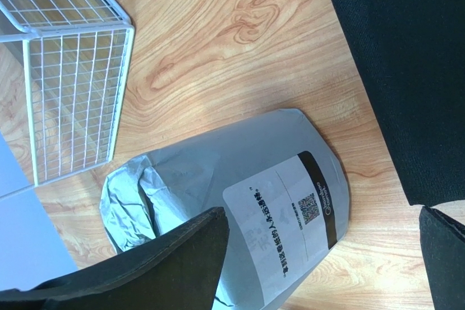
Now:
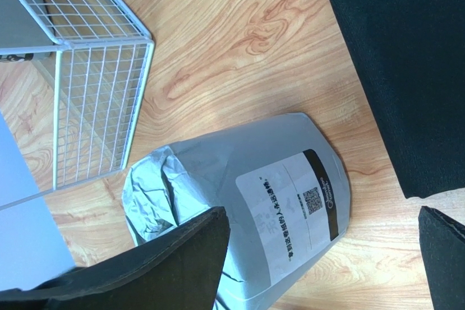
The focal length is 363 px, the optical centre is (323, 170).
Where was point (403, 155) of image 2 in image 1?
[408, 160]
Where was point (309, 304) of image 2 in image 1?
[306, 304]
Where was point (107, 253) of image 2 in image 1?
[99, 243]
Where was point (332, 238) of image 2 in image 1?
[331, 246]
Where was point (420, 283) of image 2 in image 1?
[424, 290]
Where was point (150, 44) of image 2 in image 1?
[129, 29]
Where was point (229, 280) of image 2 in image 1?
[219, 304]
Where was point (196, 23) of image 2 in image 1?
[178, 7]
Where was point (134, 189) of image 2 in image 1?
[111, 200]
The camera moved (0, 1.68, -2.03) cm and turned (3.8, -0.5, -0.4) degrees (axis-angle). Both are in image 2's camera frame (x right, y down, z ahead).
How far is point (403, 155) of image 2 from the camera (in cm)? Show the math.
Match in image 1: (408, 160)
Lens distortion: small
With the camera's turn undone = (408, 160) rotated by (-3.8, 0.5, 0.4) degrees = (411, 185)
Disparity in y = 185 - 155 = 30 px
Pixels from centre = 185 - 170 = 15 px
Depth = (focal length × move down - pixels from centre × move ahead) / disparity = (363 × 1.68 - 15 × (-2.03)) / 30 = (609.84 - (-30.45)) / 30 = 640.29 / 30 = 21.3 cm
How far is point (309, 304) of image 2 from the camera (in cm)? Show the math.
Match in image 1: (306, 304)
Lens distortion: small
With the camera's turn undone = (306, 304) rotated by (-3.8, 0.5, 0.4) degrees = (308, 332)
Disparity in y = 332 - 304 = 28 px
Pixels from centre = 332 - 170 = 162 px
Depth = (focal length × move down - pixels from centre × move ahead) / disparity = (363 × 1.68 - 162 × (-2.03)) / 28 = (609.84 - (-328.86)) / 28 = 938.7 / 28 = 33.5 cm
